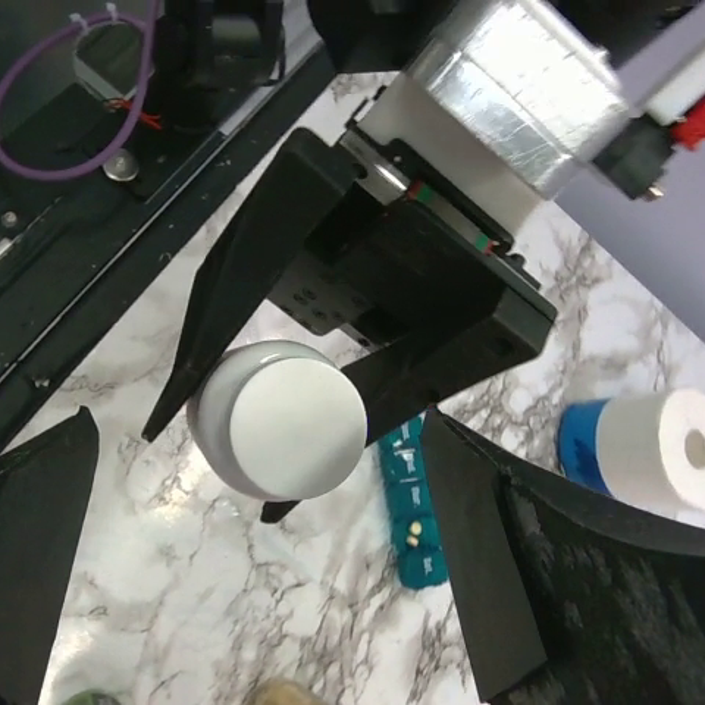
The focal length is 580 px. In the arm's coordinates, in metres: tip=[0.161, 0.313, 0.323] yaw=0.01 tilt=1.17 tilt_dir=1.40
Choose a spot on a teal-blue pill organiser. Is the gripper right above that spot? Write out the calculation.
Teal-blue pill organiser: pixel (411, 507)
Where the gripper would land: (249, 434)
Offset right in the image ≈ 0.242 m
Offset up in the image ≈ -0.019 m
Image right, in the arm's axes = (cos(yaw), sin(yaw)) = (cos(0.01), sin(0.01)) = (1.000, 0.010)
Image up, in the arm's axes = (-sin(yaw), cos(yaw)) = (-0.010, 1.000)
Move = offset right × image right + offset up × image up = 0.242 × (1.000, 0.010) + (-0.019) × (-0.010, 1.000) = (0.242, -0.017) m
Goal = tip + move = (0.161, 0.313) + (0.242, -0.017) = (0.403, 0.296) m
Length of the move = √(0.242² + (-0.017)²) = 0.243 m
Lined up (within 0.02 m)? 0.243 ≥ 0.02, so no
